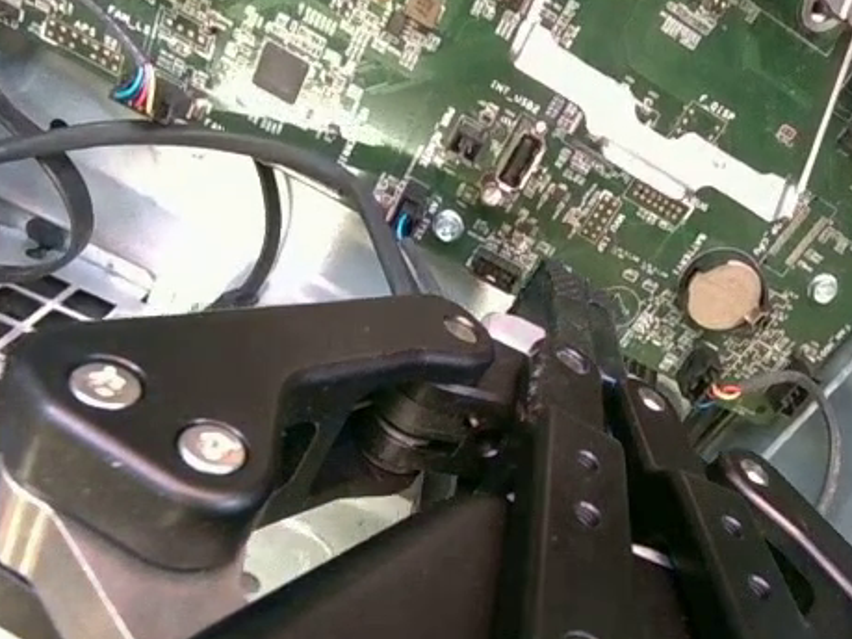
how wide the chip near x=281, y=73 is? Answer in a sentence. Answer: It's about 1.1 centimetres across.
